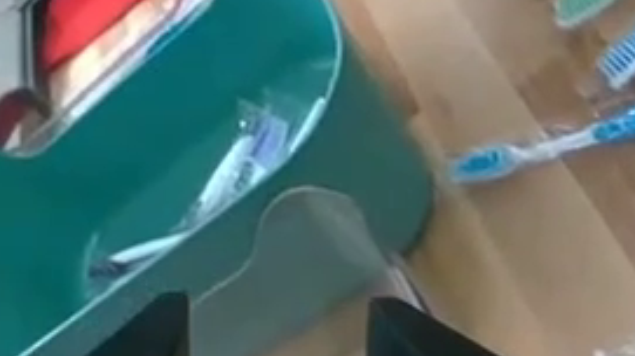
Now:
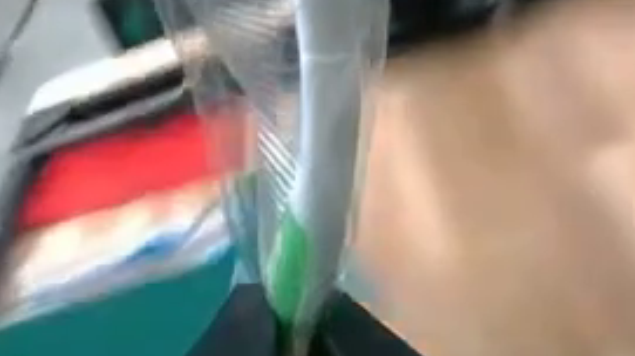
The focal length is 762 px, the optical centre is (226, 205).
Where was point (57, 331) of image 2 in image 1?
[106, 116]
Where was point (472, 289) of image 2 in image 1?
out of view
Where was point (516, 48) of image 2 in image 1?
out of view
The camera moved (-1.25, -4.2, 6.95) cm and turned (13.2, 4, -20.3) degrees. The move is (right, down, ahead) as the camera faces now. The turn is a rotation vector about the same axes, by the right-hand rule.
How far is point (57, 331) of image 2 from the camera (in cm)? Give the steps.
Match in image 1: (106, 116)
Lens distortion: small
Without the rotation = (106, 116) rotated by (-13.2, -4, 20.3) degrees = (60, 243)
Parallax in y = 243 − 331 = -88 px
Pixels from centre = 243 − 205 = 38 px
Depth = (focal length × move down − pixels from centre × move ahead) / parallax = (762 × (-4.2) − 38 × 6.95) / (-88) = (-3200.4 − 264.1) / (-88) = -3464.5 / (-88) = 39.4 cm
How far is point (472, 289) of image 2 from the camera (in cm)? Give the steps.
Match in image 1: out of view, so can't triangulate
Estimated depth ≈ 39.9 cm
